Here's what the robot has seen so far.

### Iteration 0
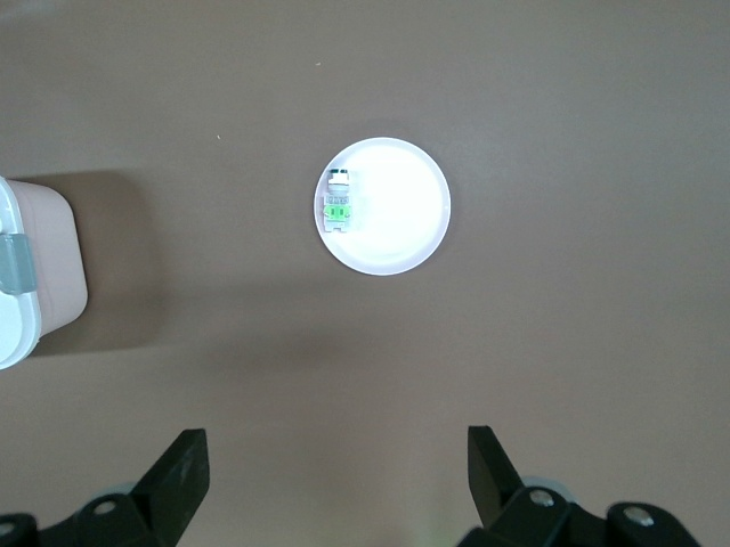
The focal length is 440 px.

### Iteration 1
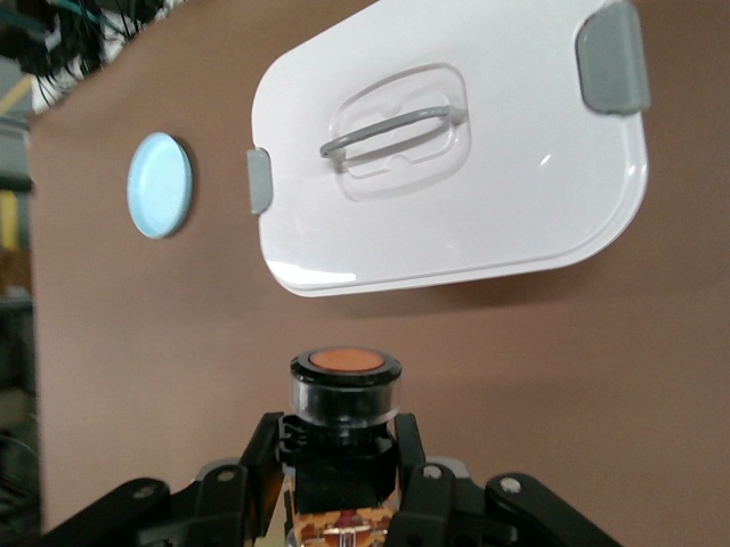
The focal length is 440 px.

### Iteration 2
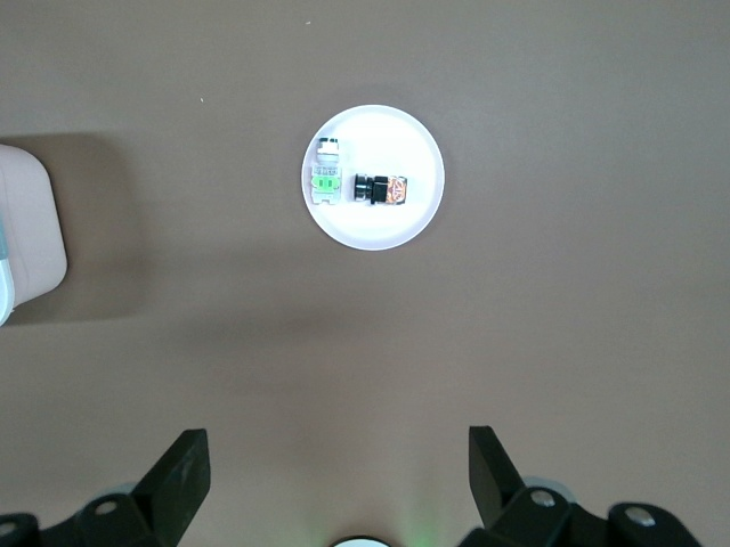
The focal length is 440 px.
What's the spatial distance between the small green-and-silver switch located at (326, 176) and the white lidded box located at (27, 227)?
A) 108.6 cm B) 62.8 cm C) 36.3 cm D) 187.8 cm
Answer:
C)
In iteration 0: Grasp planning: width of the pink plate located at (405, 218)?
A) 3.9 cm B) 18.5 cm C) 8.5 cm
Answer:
B)
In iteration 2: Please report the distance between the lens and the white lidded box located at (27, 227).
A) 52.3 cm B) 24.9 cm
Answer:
A)
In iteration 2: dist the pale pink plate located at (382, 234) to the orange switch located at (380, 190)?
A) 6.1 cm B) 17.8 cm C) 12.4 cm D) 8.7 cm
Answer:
A)
